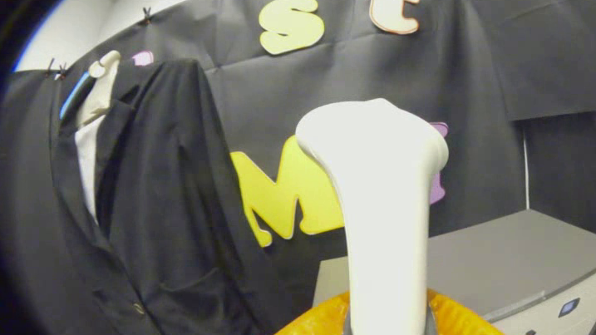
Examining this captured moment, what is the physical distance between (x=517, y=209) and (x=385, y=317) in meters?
0.86

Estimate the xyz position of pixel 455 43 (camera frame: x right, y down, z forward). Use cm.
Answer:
(45.9, -48.1, 67.0)

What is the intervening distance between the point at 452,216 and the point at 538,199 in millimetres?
309

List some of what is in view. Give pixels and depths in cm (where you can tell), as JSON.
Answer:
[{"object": "dark suit jacket", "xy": [160, 214]}, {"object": "white garment steamer", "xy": [381, 230], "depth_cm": 12.0}, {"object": "grey cabinet", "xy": [509, 264], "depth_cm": 30.2}]

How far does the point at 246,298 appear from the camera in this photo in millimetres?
348

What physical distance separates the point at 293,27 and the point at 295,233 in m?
0.69

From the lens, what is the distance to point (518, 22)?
46.6cm

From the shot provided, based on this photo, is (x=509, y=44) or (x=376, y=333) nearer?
(x=376, y=333)

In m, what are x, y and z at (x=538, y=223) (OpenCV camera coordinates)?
(0.506, 0.138, 0.393)

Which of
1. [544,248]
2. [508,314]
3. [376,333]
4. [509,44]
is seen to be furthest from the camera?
[509,44]

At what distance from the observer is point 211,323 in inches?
11.96

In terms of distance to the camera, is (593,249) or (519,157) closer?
(593,249)

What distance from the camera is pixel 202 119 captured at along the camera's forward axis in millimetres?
389

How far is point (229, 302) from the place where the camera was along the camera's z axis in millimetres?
324

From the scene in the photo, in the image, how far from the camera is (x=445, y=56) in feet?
2.22

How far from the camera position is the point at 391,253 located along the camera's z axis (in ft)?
0.37

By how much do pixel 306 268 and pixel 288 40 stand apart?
766 millimetres

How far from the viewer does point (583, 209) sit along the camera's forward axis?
40.6 cm
